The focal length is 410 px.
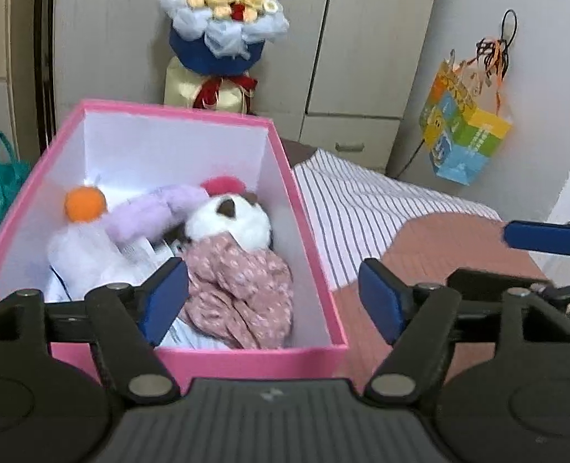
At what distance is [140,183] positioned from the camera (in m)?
0.441

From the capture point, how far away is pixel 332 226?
47.7cm

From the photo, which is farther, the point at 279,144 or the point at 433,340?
the point at 279,144

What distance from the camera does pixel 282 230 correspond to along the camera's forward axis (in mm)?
351

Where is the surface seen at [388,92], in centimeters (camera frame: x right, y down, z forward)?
(32.3, -42.0, 119.9)

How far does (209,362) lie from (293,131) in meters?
1.061

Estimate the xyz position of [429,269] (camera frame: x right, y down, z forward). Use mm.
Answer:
(165, 47, 455)

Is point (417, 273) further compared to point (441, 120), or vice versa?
point (441, 120)

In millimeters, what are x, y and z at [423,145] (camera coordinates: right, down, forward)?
(432, -257, 1218)

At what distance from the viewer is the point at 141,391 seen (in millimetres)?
60

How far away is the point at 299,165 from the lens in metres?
0.570

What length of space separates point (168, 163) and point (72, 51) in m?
0.682

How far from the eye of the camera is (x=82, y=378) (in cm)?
6.2

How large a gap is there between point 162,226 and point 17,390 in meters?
0.268

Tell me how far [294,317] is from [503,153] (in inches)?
31.29

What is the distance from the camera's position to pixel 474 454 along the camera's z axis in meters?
0.048

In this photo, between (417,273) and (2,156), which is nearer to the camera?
(417,273)

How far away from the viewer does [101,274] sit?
259 millimetres

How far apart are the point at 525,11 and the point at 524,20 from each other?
0.022 m

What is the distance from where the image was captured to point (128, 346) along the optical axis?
0.074m

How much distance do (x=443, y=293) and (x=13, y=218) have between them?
0.820 feet

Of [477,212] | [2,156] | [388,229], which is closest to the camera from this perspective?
[388,229]

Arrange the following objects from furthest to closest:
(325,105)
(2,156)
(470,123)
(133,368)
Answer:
(325,105) → (2,156) → (470,123) → (133,368)
